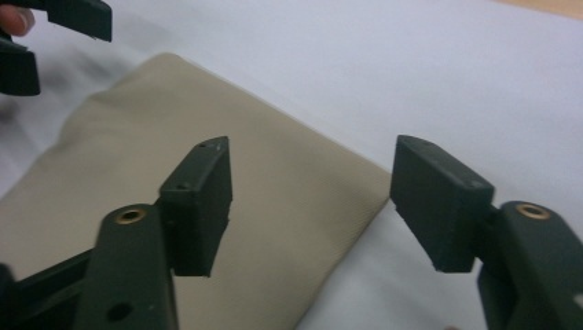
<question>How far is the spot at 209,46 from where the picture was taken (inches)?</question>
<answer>approx. 9.0 in</answer>
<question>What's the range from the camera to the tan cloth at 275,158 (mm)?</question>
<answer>approx. 162 mm</answer>
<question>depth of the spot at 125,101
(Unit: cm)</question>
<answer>approx. 21.3 cm</answer>
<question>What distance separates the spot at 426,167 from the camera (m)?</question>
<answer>approx. 0.086 m</answer>
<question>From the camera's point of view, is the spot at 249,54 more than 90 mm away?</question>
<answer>yes</answer>
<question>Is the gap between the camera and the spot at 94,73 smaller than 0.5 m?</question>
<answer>yes</answer>
